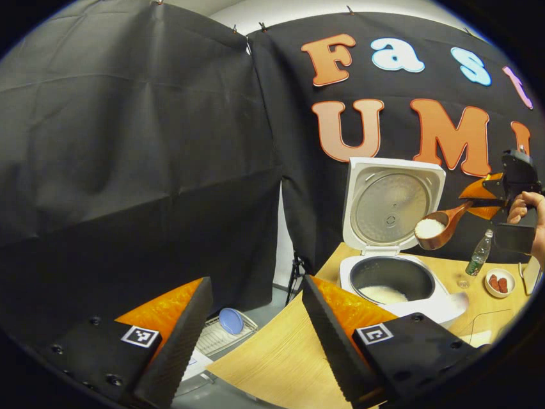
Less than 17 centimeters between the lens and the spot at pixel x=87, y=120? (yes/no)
No
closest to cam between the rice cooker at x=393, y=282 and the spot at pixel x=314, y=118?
It's the rice cooker at x=393, y=282.
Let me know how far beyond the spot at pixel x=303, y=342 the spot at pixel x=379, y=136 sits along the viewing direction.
About 36.8 centimeters further away.
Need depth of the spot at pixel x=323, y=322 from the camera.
That's 9.6 centimeters.
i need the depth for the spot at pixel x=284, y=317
The spot at pixel x=284, y=317 sits about 45.9 centimeters away.
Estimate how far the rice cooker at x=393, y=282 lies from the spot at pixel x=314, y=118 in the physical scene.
roughly 87.8 centimeters
